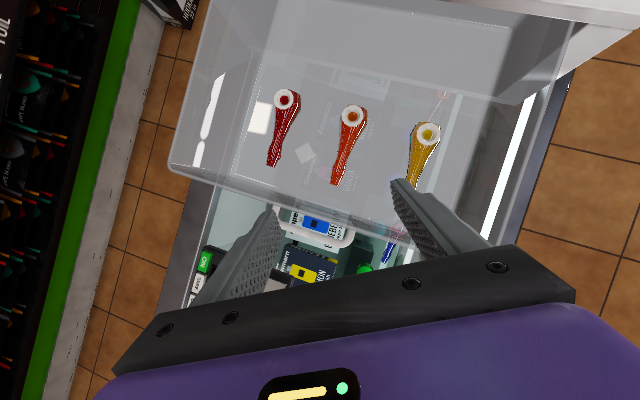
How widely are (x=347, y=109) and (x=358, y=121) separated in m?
0.020

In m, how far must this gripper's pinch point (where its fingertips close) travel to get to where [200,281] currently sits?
0.291

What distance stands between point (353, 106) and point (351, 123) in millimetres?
20

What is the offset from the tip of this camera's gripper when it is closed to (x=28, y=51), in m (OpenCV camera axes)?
(-0.963, -0.493, 0.639)

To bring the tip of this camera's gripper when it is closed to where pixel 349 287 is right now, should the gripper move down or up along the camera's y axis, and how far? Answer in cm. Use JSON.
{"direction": "down", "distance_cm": 1.7}

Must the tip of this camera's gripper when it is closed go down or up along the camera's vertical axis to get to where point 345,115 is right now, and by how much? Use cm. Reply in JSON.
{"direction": "up", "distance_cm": 10.9}

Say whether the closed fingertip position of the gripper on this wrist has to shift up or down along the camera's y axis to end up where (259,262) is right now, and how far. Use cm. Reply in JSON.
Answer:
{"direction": "down", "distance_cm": 2.7}

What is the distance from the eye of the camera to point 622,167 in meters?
1.100

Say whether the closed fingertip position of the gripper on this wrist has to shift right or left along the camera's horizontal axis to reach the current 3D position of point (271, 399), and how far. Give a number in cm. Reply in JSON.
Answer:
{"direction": "left", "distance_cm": 1.9}

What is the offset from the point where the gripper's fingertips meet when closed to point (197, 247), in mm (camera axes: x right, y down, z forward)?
(-206, 68, 217)

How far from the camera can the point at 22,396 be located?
1384mm

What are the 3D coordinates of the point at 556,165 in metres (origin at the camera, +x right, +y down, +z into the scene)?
(1.073, -0.157, 1.146)

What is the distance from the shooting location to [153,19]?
144.6 cm

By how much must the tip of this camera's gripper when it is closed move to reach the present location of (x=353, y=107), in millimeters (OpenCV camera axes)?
(30, -118, 116)

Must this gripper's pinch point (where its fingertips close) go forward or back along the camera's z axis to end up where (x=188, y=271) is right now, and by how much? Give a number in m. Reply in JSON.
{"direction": "forward", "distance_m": 0.220}

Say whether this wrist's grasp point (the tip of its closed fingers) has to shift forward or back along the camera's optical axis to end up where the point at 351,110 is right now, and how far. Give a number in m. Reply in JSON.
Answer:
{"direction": "forward", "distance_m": 0.118}

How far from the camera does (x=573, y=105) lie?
44.67 inches

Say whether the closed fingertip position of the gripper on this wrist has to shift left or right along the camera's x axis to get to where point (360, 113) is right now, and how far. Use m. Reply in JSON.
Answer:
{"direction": "right", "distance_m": 0.038}

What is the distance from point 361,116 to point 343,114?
22mm

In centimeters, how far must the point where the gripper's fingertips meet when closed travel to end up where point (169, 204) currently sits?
160.7
